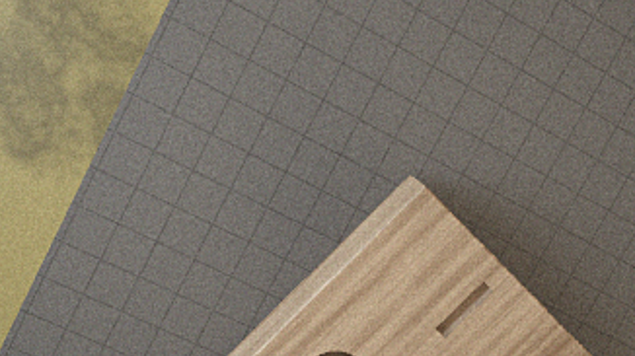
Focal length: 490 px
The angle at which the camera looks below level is 82 deg.
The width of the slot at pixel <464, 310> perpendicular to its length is 0.2 inches.
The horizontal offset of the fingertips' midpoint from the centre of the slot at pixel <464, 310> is 1.5 inches.
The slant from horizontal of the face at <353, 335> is 0 deg.
